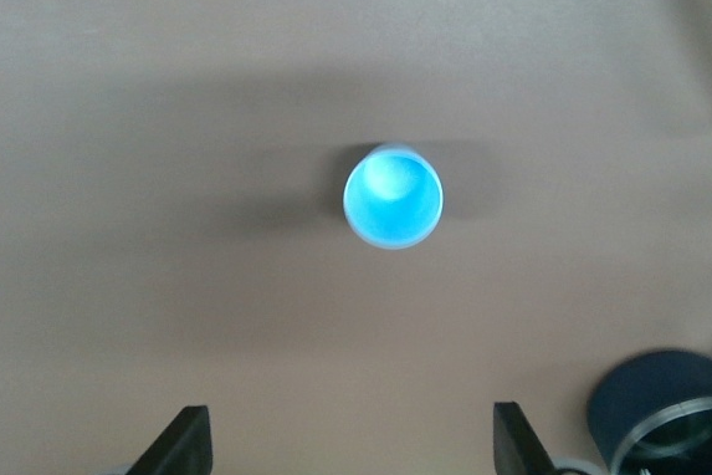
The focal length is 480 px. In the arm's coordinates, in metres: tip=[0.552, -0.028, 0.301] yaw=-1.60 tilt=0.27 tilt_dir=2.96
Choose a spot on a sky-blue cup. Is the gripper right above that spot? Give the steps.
Sky-blue cup: pixel (392, 192)
Going straight down, the gripper lands at: (384, 176)
Error right in the picture ≈ 0.007 m
Error up in the picture ≈ -0.015 m
Picture right, in the arm's axes = (cos(yaw), sin(yaw)) = (cos(-1.60), sin(-1.60)) = (-0.029, -1.000)
Picture up, in the arm's axes = (-sin(yaw), cos(yaw)) = (1.000, -0.029)
Move = error right × picture right + error up × picture up = 0.007 × (-0.029, -1.000) + (-0.015) × (1.000, -0.029) = (-0.015, -0.007) m
Goal = tip + move = (0.552, -0.028) + (-0.015, -0.007) = (0.537, -0.035) m
Length of the move = √((-0.015)² + (-0.007)²) = 0.017 m
Lined up (within 0.02 m)? 0.017 < 0.02, so yes
